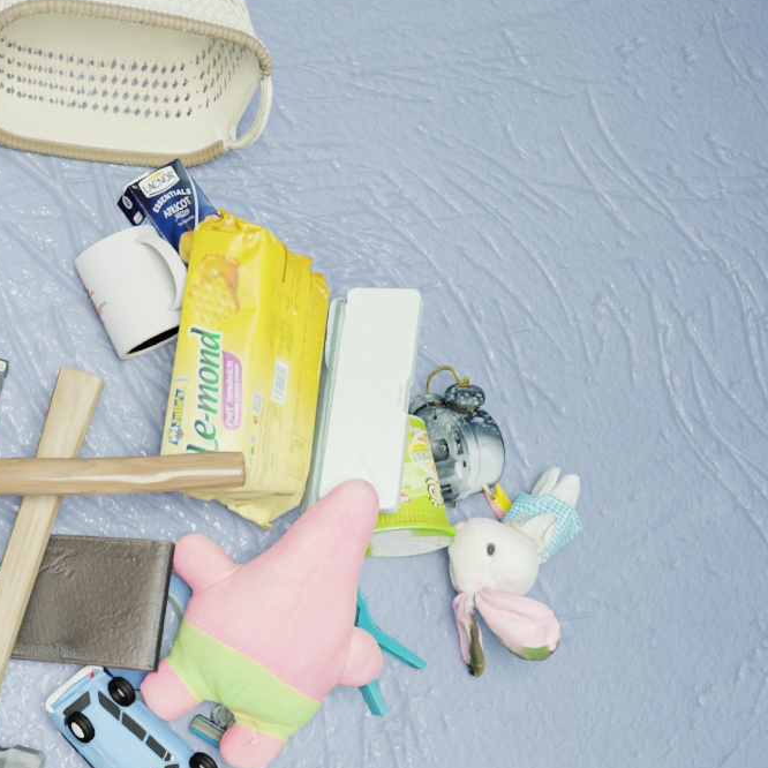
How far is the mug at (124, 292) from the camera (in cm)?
88.1
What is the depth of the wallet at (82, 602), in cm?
80.7
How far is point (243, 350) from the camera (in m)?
0.832
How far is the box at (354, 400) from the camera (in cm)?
91.2
